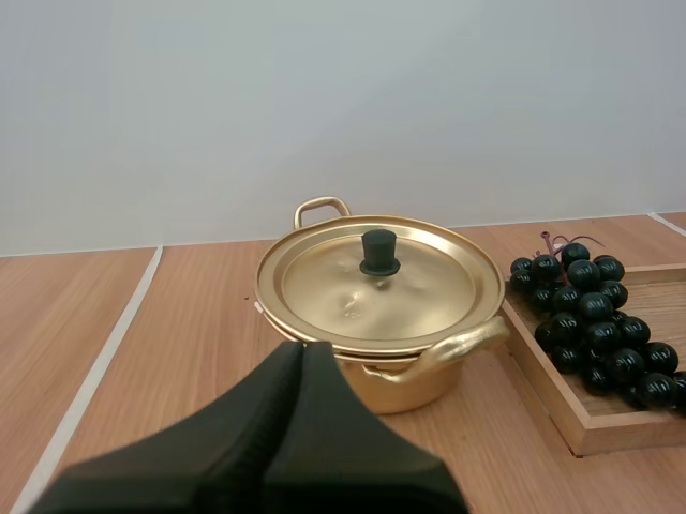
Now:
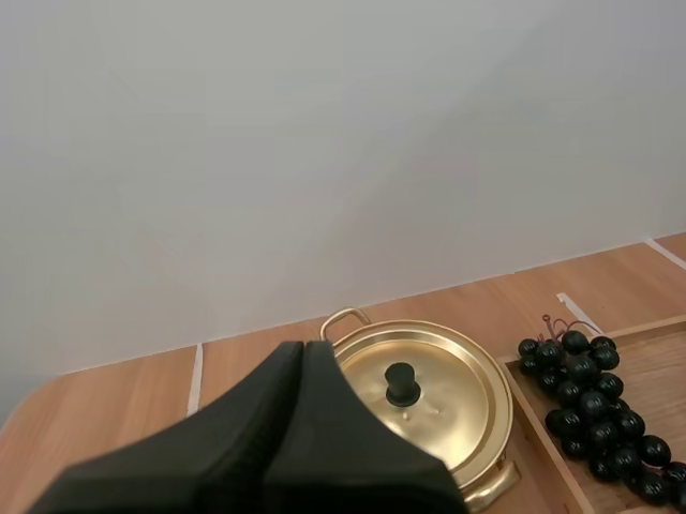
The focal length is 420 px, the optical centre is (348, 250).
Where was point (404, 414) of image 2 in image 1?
[379, 283]
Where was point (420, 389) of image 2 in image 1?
[400, 265]
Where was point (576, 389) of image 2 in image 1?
[574, 294]
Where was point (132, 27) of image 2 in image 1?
out of view
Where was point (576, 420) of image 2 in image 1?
[572, 323]
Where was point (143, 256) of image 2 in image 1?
[112, 123]
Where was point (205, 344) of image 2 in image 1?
[166, 247]
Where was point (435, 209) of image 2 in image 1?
[436, 129]
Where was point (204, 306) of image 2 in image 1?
[171, 200]
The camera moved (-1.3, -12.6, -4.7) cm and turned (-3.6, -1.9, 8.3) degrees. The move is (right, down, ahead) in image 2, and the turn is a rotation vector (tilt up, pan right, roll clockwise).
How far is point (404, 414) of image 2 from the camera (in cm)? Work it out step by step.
Match in image 1: (379, 283)
Lens distortion: small
Without the rotation = (379, 283) rotated by (3.6, 1.9, -8.3) degrees = (395, 251)
Disparity in y = 251 − 414 = -163 px
Pixels from centre = 251 − 250 = 1 px
Depth = (focal length × move down − pixels from centre × move ahead) ÷ disparity = (420 × (-12.6) − 1 × (-4.7)) ÷ (-163) = (-5292 − (-4.7)) ÷ (-163) = -5287.3 ÷ (-163) = 32.4 cm
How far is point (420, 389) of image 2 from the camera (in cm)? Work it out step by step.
Match in image 1: (400, 265)
Lens distortion: small
Without the rotation = (400, 265) rotated by (3.6, 1.9, -8.3) degrees = (414, 230)
Disparity in y = 230 − 389 = -159 px
Pixels from centre = 230 − 250 = -20 px
Depth = (focal length × move down − pixels from centre × move ahead) ÷ disparity = (420 × (-12.6) − (-20) × (-4.7)) ÷ (-159) = (-5292 − 94) ÷ (-159) = -5386 ÷ (-159) = 33.9 cm
